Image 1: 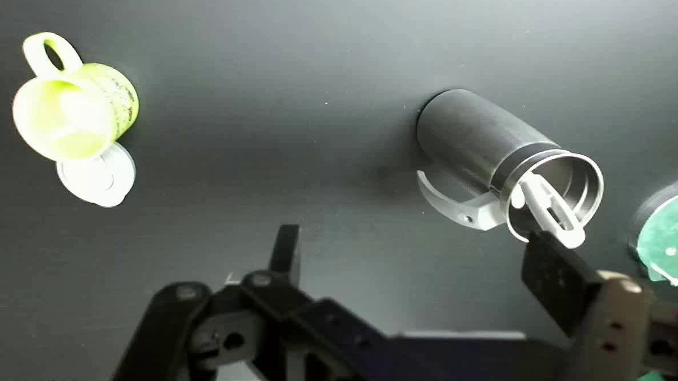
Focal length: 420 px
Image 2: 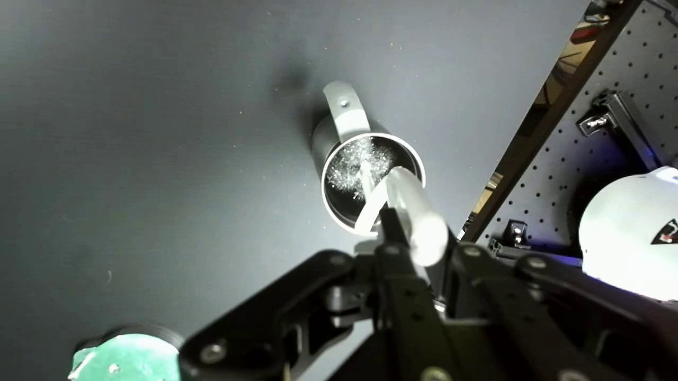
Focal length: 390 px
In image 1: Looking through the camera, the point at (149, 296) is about 61 centimeters away.
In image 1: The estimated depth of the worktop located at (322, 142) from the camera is 54 centimeters.
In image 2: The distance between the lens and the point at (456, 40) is 50 centimeters.
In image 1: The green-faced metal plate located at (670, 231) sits 66 centimeters from the camera.
